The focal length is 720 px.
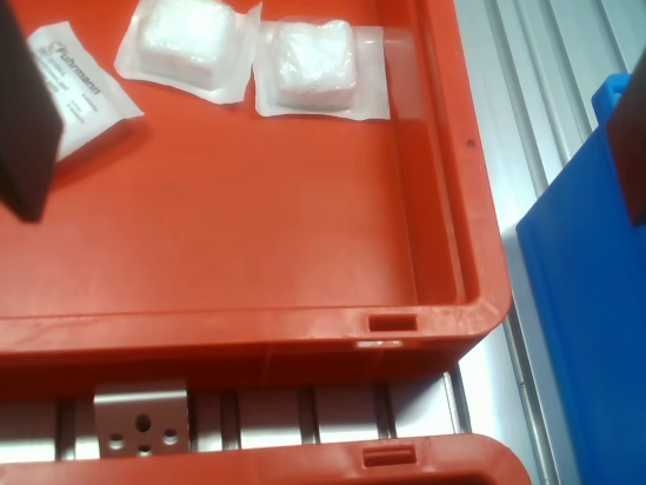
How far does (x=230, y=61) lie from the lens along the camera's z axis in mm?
437

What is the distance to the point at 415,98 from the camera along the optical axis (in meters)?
0.406

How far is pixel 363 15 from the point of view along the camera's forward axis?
0.485 meters

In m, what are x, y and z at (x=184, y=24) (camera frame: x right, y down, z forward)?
(-0.082, -0.129, 0.424)

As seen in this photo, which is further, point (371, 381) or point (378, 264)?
point (378, 264)

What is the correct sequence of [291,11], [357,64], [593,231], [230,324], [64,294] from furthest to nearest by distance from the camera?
[291,11], [357,64], [64,294], [593,231], [230,324]

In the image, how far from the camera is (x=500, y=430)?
0.380 meters

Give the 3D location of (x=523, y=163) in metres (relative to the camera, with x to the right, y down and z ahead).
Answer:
(0.126, -0.050, 0.455)

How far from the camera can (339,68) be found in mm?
431

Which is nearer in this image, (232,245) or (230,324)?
(230,324)

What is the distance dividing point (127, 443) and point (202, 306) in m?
0.083

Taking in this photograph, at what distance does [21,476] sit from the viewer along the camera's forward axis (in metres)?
0.268

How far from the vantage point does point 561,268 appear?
38.4cm

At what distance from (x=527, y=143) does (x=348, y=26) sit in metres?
0.136

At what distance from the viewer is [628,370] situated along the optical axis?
32.9cm

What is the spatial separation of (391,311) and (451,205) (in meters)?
0.072

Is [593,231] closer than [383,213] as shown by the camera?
Yes

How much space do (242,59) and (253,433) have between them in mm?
225

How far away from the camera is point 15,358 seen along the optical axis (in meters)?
0.291

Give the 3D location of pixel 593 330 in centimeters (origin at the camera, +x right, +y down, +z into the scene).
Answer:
(13.3, 4.3, 35.7)

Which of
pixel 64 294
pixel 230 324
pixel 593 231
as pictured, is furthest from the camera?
pixel 64 294

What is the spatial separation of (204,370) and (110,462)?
0.215 feet

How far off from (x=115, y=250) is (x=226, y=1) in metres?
0.190
